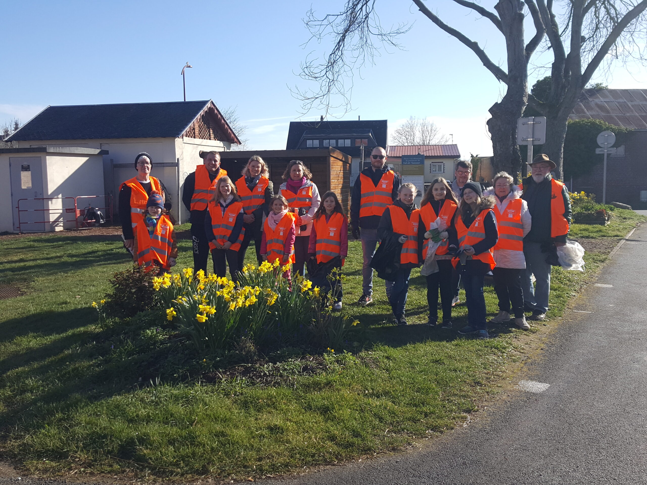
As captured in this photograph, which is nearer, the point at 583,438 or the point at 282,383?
the point at 583,438

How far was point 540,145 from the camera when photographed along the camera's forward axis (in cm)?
3158

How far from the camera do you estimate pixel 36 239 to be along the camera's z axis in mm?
16672

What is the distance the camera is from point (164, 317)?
552 cm

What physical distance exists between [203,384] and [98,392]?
0.82 metres

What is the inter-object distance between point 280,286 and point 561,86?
12616mm

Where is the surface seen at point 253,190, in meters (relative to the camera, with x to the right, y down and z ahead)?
(-0.92, -0.68, 7.21)

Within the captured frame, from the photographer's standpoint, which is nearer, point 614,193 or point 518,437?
point 518,437

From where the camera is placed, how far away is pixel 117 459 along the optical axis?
3477 millimetres

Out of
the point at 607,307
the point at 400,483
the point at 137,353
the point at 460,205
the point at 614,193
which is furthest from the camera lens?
the point at 614,193

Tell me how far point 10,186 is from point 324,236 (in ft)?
56.3

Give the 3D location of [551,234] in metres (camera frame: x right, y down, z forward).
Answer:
(2.86, -0.10, 6.86)

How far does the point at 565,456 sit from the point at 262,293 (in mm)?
2898

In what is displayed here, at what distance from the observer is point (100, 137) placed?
2316 cm

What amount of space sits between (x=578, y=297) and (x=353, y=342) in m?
4.63

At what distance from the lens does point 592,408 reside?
430 cm

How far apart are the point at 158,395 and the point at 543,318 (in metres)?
4.99

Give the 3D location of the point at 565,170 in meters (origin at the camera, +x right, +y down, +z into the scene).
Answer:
(15.50, -4.58, 34.97)

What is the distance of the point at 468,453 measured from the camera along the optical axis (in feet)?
11.9

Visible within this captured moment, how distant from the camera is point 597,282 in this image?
9477mm

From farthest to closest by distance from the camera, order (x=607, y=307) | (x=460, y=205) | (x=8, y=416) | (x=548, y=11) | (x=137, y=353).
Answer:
(x=548, y=11), (x=607, y=307), (x=460, y=205), (x=137, y=353), (x=8, y=416)

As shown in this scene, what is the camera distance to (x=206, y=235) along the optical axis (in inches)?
265
